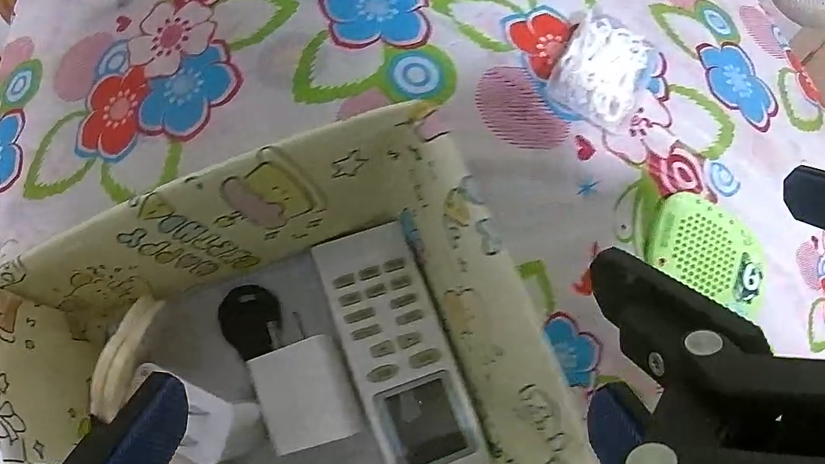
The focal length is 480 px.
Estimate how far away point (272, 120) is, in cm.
27.7
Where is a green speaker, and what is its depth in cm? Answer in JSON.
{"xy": [702, 241], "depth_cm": 24.3}
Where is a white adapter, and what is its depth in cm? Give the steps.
Position in the image: (302, 399)
Opposite edges: (286, 345), (323, 445)
Span in pixels = √((323 - 286)² + (445 - 345)²) = 107 px
Actual span ≈ 4.6 cm
Depth = focal length · actual span / span in pixels = 480 · 4.6 / 107 = 20.6 cm
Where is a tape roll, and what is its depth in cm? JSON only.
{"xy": [121, 359], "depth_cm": 15.7}
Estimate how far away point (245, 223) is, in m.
0.18
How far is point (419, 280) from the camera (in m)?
0.22
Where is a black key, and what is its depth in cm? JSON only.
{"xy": [247, 316], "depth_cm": 23.0}
